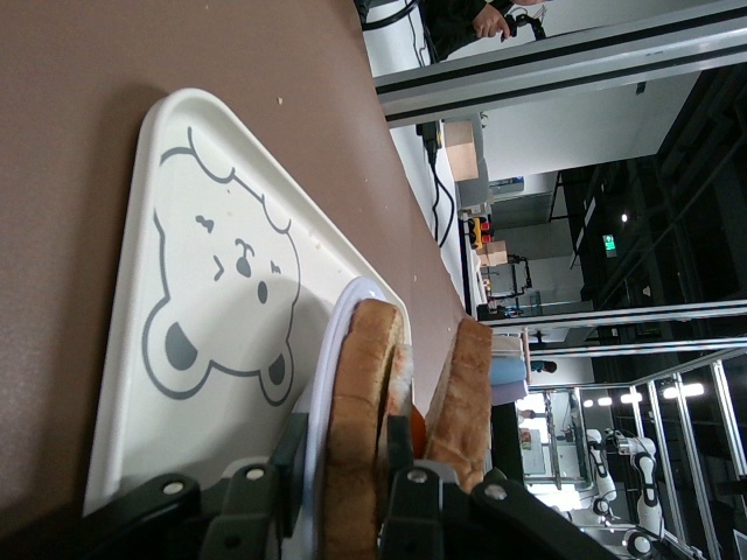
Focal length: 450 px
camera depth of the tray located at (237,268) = 7.7in.
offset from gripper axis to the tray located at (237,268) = 2.0in left and 2.6in up.
